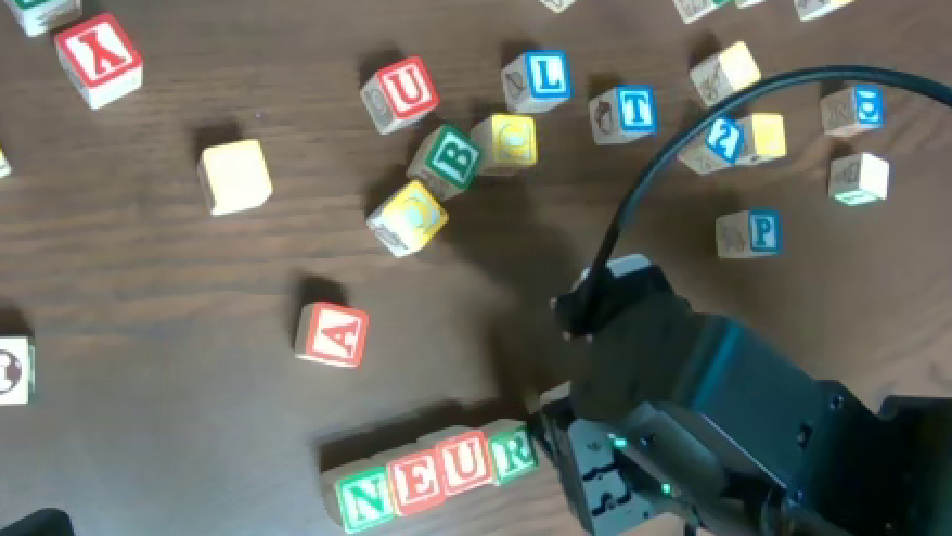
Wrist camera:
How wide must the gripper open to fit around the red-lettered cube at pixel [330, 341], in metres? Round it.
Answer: Best guess: 0.03 m.
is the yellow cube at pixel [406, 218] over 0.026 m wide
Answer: Yes
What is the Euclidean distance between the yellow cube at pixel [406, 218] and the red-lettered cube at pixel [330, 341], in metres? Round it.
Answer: About 0.08 m.
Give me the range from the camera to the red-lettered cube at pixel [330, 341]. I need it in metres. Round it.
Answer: Maybe 0.37 m.
